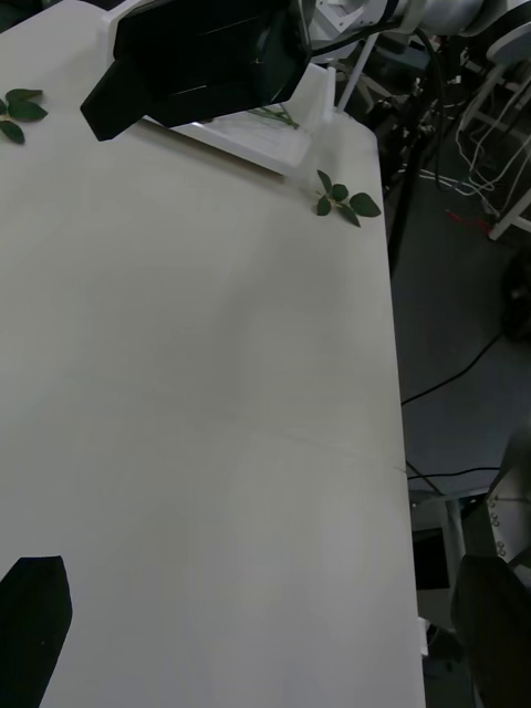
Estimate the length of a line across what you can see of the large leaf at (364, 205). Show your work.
True size ≈ 5.4 cm
Endpoints: (354, 195), (374, 216)
Size in pixels = √((374 − 354)² + (216 − 195)²) = 29 px
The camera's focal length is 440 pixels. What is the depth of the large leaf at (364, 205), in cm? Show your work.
Depth = focal length × true size ÷ size in pixels = 440 × 5.4 ÷ 29 = 81.9 cm
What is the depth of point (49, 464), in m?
0.356
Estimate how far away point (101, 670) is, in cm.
29.0
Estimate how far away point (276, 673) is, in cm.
32.3
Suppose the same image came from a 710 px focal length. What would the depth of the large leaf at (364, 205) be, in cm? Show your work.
Depth = focal length × true size ÷ size in pixels = 710 × 5.4 ÷ 29 = 132.2 cm
